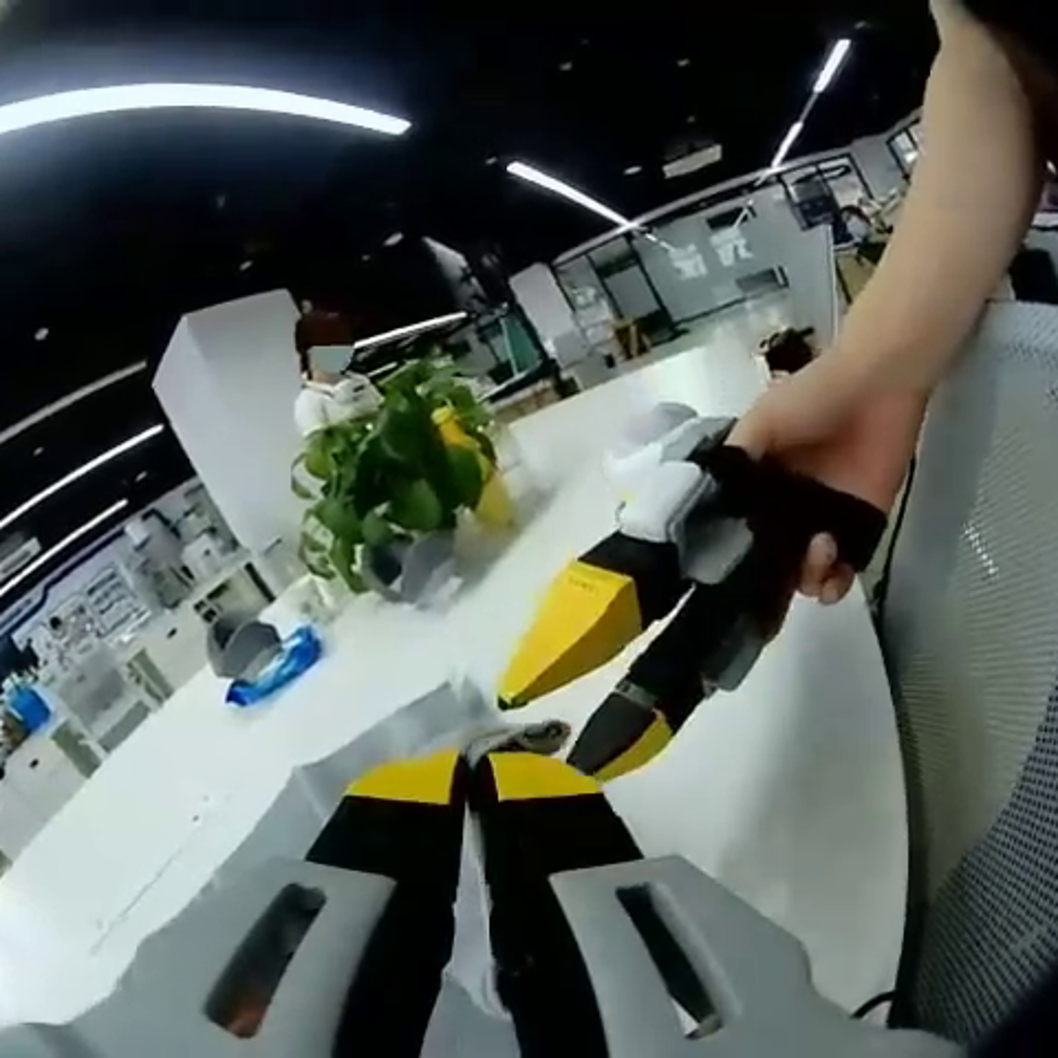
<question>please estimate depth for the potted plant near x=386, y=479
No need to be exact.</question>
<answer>About 64 cm from the camera.</answer>
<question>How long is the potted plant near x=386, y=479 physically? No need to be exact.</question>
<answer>It's 38 cm long.</answer>
